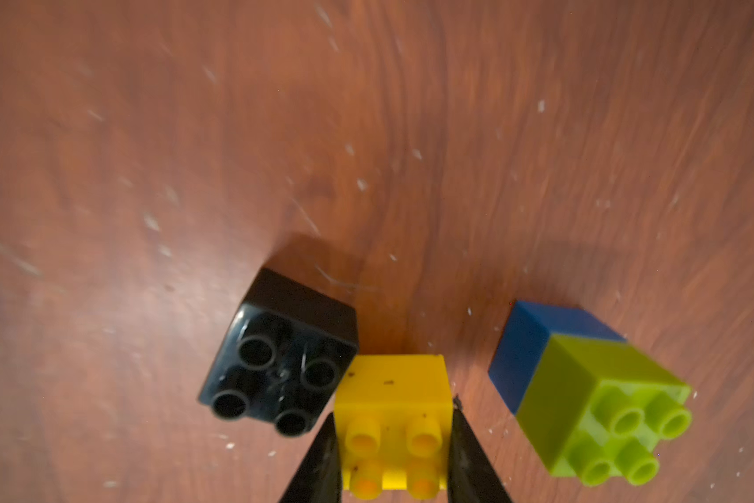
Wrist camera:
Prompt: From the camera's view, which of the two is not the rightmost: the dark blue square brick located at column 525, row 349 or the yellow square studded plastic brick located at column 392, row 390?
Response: the yellow square studded plastic brick

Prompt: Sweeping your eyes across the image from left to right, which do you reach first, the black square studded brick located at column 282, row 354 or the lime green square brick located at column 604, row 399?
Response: the black square studded brick

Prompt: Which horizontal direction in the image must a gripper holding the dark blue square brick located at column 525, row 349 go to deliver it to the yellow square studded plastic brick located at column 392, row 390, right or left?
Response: left

